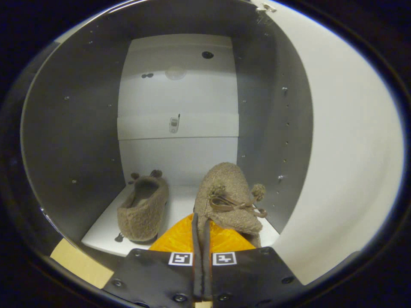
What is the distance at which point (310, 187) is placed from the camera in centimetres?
12.4

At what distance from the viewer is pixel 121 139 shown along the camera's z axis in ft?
1.149

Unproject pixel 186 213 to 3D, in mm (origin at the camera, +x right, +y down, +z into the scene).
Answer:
(-37, 135, 252)

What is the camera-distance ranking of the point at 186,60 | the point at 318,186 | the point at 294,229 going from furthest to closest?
the point at 186,60
the point at 294,229
the point at 318,186

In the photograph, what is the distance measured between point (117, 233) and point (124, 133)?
29.7 cm

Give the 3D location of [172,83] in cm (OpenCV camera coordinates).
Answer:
(-9.1, -22.7, 33.9)

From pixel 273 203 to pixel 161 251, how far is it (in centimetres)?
20.4

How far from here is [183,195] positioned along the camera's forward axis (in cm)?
33.2

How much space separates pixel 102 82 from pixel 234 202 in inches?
14.71

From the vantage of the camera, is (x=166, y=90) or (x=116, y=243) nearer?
(x=116, y=243)

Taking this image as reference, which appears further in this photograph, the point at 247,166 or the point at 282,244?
the point at 247,166

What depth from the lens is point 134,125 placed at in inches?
13.71

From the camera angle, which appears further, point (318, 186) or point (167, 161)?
point (167, 161)

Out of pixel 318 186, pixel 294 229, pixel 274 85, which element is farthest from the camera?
pixel 274 85

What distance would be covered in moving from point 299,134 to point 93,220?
375mm

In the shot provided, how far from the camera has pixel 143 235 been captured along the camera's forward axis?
0.141 m

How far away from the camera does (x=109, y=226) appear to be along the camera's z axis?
0.574 feet

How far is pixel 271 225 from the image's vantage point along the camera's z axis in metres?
0.201

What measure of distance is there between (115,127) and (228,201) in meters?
0.364

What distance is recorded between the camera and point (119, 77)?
292 millimetres

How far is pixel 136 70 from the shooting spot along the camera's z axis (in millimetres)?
310

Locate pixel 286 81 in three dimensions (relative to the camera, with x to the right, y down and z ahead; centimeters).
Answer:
(11.8, -12.4, 15.3)

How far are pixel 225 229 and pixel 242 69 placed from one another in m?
0.391
